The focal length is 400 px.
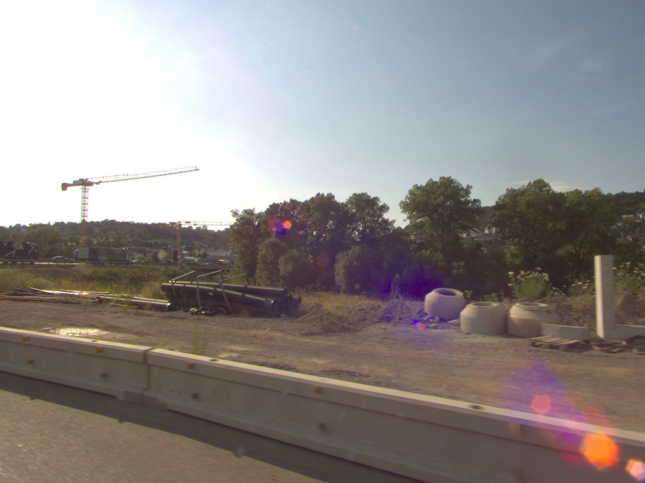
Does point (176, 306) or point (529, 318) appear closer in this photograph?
point (529, 318)

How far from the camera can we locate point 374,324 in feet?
40.0

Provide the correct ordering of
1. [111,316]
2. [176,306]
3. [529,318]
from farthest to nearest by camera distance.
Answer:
[176,306], [111,316], [529,318]

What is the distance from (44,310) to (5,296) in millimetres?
7310

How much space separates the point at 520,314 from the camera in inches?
387

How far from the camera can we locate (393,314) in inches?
505

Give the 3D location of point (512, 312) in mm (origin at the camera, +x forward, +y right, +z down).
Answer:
(10929, 5358, 1930)

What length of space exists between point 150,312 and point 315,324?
737 cm

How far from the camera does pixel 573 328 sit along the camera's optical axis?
10062mm

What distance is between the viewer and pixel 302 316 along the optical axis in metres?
14.0

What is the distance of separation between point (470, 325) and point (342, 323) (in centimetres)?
350

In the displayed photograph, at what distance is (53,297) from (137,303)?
209 inches

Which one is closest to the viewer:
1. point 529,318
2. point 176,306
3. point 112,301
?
point 529,318

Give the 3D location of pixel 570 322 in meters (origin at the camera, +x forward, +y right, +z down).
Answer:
(10.25, 6.60, 2.08)

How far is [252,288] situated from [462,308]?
751 cm

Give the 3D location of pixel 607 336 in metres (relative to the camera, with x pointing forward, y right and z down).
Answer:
(8.48, 6.32, 2.02)

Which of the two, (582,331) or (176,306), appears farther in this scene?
(176,306)

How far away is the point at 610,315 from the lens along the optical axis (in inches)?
336

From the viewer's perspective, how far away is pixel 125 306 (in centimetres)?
1731

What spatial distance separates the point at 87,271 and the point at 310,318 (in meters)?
84.4

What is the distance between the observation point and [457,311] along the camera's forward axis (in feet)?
39.3

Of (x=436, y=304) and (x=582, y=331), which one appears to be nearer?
(x=582, y=331)

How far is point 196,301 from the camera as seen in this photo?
53.6 feet
